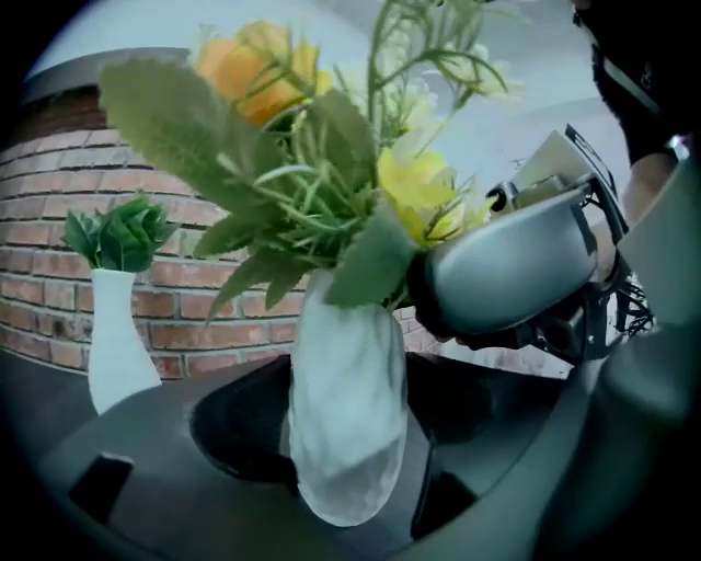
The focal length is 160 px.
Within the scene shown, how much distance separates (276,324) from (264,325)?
2.7 cm

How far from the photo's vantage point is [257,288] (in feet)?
1.06

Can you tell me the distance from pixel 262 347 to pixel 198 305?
0.518 feet

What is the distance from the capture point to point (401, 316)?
0.64m

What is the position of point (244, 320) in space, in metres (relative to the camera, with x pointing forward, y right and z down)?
(0.303, -0.219, 0.088)

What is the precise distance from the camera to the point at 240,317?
29.8 cm

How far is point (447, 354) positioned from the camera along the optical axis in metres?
0.92

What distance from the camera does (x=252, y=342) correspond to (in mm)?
309

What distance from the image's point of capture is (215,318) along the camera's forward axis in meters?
0.27

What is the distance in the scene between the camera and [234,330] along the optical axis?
0.29 m

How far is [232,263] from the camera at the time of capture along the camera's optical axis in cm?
29.2

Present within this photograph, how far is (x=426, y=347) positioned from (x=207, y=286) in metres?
0.92

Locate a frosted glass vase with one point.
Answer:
[345, 405]

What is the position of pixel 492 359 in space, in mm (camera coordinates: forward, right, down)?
(674, 764, 442)
